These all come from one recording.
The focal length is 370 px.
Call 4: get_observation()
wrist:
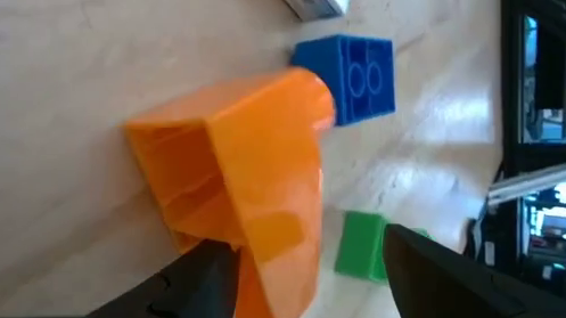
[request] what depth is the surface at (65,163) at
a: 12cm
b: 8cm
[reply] b
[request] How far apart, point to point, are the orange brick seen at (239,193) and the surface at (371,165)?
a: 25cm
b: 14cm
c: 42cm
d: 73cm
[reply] b
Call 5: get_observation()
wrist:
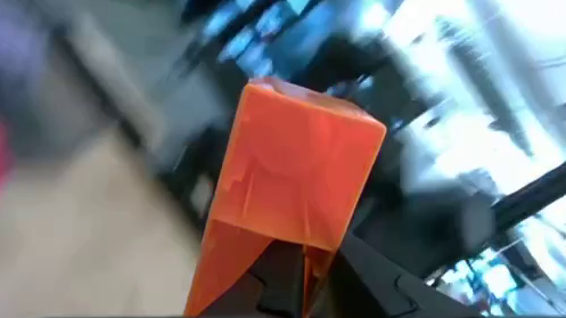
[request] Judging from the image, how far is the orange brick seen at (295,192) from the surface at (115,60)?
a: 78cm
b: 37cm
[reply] a
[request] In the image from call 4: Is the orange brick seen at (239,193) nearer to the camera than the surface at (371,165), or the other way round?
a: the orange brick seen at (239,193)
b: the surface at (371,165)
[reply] a
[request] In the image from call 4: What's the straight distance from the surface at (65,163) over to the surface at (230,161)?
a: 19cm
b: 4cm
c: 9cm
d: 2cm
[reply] b
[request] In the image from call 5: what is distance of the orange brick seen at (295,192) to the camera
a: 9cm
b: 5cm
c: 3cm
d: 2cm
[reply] a
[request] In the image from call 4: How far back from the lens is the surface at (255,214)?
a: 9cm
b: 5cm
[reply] a
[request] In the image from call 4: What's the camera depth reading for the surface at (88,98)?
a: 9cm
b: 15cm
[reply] a
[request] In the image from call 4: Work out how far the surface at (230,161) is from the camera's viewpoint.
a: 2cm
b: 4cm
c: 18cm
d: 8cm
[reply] d
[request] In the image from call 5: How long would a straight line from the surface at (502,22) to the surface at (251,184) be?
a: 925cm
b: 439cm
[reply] b
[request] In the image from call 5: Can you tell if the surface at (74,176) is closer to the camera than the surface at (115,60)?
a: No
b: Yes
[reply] b
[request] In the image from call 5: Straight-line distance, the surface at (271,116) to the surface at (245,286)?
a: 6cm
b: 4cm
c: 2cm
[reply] b
